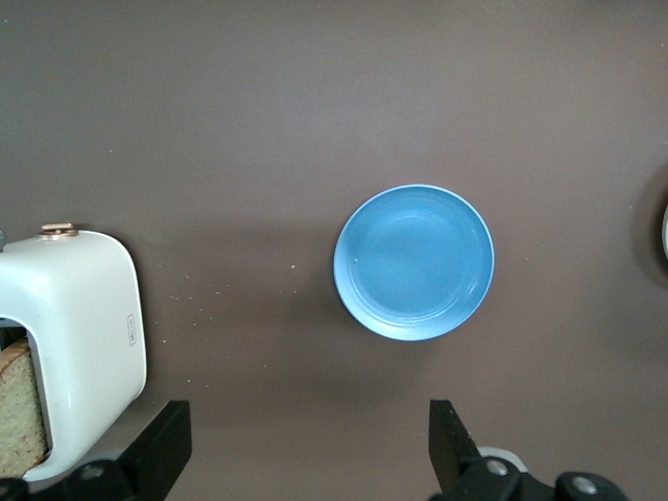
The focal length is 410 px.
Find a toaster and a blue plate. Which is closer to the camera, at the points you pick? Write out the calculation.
Toaster: pixel (68, 281), depth ~ 37.9 cm
Blue plate: pixel (413, 255), depth ~ 51.5 cm
Compare the depths: 37.9 < 51.5
Closer: toaster
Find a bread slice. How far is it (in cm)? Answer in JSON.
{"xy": [22, 425], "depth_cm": 36.6}
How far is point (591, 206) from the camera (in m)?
0.517
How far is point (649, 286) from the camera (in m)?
0.544
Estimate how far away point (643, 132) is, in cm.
49.9
